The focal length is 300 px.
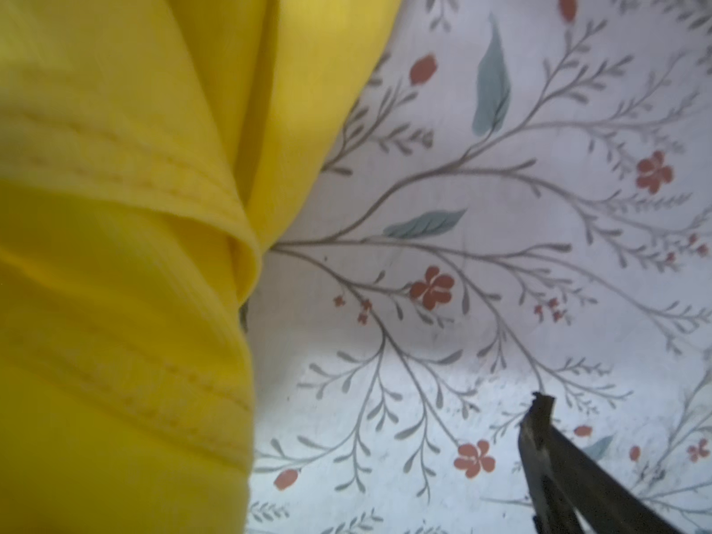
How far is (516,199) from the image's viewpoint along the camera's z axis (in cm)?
10.4

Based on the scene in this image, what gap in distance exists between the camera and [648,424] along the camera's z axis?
128 mm

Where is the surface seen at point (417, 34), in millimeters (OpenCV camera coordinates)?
(20, -68, 92)

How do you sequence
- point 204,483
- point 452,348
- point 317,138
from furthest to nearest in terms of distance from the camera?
1. point 452,348
2. point 317,138
3. point 204,483

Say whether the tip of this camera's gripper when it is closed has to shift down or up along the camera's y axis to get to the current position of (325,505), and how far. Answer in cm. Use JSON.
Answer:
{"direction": "down", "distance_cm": 4.6}

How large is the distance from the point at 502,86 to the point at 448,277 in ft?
0.21

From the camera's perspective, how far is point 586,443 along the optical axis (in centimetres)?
12.9

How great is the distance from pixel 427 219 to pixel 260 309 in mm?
67

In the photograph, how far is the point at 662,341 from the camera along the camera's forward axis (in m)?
0.12

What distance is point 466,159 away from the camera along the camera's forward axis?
100 mm

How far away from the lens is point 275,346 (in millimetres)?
114

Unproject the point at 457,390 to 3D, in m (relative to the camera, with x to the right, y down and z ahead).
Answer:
(0.042, 0.047, 0.120)

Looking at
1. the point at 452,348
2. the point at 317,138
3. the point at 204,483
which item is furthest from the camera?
the point at 452,348

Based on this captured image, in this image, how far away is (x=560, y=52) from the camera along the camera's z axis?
0.09 metres

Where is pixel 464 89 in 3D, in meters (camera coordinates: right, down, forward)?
(0.036, -0.055, 0.095)

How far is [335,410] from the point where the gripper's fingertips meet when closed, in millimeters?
29

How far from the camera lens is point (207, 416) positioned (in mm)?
74

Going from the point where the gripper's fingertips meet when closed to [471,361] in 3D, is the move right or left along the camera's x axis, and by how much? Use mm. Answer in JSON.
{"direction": "right", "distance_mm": 40}

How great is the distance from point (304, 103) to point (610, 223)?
0.12 m

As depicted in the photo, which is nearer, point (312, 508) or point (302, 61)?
point (302, 61)

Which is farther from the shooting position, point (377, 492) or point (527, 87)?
point (377, 492)

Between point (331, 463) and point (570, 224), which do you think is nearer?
point (570, 224)

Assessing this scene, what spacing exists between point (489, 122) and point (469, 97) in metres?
0.01

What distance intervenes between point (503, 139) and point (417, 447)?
11.8 centimetres

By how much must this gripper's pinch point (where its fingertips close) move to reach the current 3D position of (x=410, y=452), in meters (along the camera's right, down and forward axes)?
(0.016, 0.024, 0.031)

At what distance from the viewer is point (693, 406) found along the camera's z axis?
0.414 ft

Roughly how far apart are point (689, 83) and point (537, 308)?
0.09 metres
